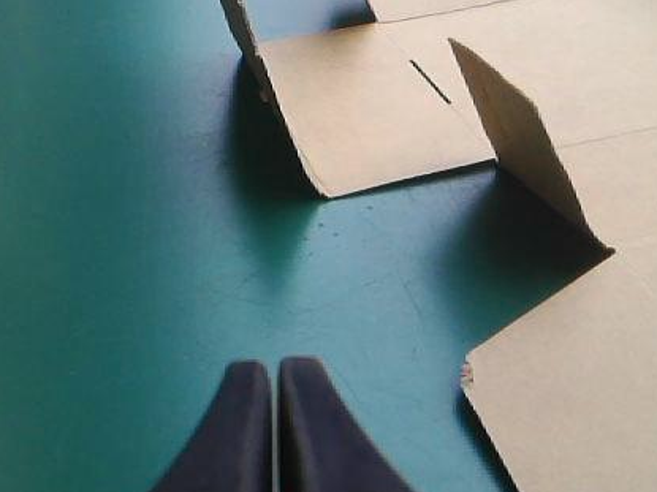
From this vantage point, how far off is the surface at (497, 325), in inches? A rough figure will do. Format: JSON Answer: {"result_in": 14}
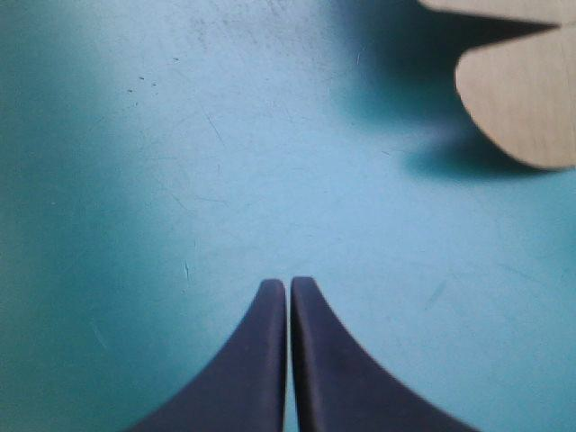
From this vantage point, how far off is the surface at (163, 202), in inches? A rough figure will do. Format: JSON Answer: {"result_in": 11}
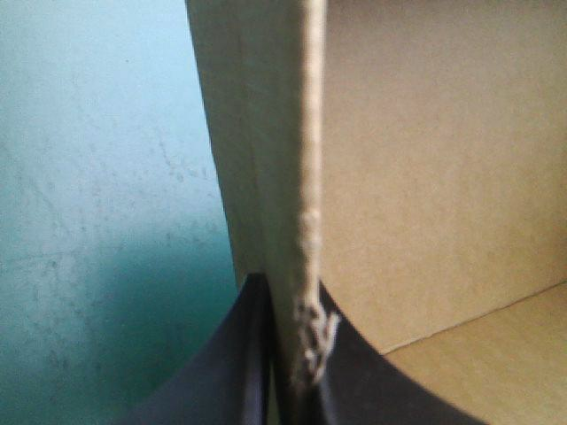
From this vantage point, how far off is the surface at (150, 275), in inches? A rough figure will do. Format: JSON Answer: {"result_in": 12}
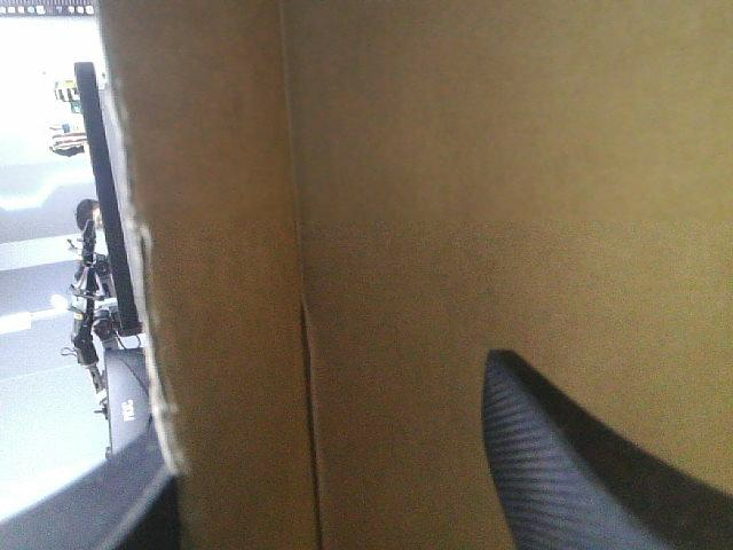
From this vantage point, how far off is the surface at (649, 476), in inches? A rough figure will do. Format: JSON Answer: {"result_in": 3}
